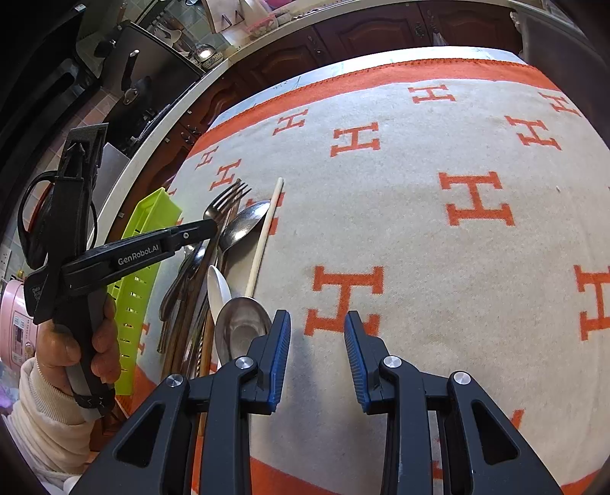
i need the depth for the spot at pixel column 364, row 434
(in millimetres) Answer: 99 millimetres
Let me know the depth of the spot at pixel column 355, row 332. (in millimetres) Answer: 99 millimetres
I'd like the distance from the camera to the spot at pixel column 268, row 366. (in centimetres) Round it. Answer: 8 centimetres
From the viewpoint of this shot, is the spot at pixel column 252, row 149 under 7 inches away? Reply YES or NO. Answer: NO
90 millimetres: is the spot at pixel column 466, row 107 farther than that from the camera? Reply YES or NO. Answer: YES
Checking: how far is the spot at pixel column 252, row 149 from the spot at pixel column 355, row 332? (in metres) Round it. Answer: 0.27 metres
